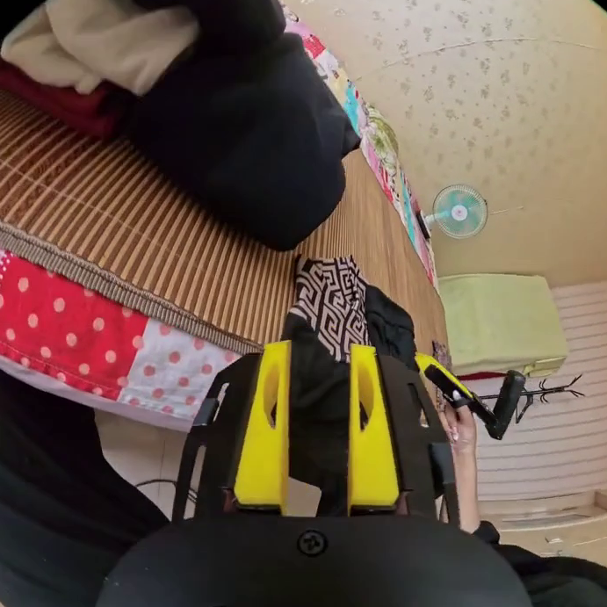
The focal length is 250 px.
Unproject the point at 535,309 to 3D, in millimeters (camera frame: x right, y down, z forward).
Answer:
(2189, -51, 1733)

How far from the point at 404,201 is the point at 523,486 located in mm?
2711

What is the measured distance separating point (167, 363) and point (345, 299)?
0.286 meters

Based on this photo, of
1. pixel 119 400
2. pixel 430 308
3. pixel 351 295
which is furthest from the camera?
pixel 430 308

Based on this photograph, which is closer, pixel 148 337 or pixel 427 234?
pixel 148 337

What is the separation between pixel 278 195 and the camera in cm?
19.7

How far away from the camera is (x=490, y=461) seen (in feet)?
5.352

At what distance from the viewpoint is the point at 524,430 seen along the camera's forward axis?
1.548 m

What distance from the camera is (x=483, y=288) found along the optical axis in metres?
2.056

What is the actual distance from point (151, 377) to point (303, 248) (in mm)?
257

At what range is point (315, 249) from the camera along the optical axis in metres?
0.383

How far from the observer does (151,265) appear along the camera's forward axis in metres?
0.172

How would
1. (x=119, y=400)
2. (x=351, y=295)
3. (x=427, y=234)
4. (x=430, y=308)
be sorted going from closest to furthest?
(x=119, y=400) → (x=351, y=295) → (x=430, y=308) → (x=427, y=234)

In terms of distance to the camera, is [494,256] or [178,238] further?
[494,256]

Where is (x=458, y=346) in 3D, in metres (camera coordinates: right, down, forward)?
(1.421, 0.353, 1.984)

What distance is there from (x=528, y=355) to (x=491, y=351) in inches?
14.52

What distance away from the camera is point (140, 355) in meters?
0.163

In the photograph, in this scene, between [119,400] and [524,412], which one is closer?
[119,400]

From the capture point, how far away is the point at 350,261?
1.503ft

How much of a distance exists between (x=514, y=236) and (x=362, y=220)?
201.8cm

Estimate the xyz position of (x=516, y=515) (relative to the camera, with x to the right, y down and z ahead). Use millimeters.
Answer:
(1921, 1812, 1135)

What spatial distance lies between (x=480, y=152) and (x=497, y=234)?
814mm

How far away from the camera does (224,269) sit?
0.752ft
